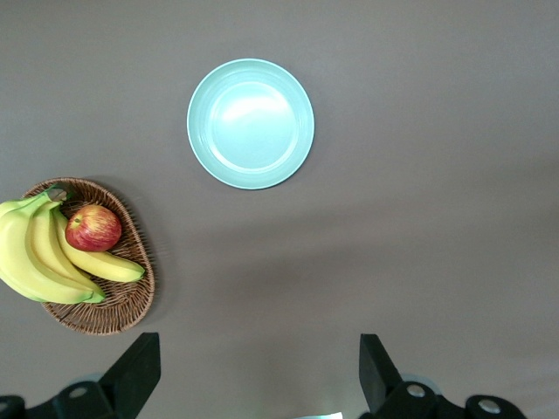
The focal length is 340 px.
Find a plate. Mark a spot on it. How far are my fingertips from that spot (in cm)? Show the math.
Where the fingertips would meet: pixel (261, 341), depth ≈ 16.4 cm
Plate: pixel (249, 117), depth ≈ 54.1 cm
Forward = object depth - fingertip depth = 54.1 - 16.4 = 37.7 cm
Right of the fingertips ≈ -4.2 cm
Down from the fingertips ≈ -21.6 cm
Straight-line distance = √(forward² + right² + down²) = √(37.7² + (-4.2)² + (-21.6)²) = 43.7 cm
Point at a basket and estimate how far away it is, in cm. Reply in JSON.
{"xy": [127, 303], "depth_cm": 59.8}
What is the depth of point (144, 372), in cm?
13.4
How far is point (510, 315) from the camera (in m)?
0.613
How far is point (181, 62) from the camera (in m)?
0.527
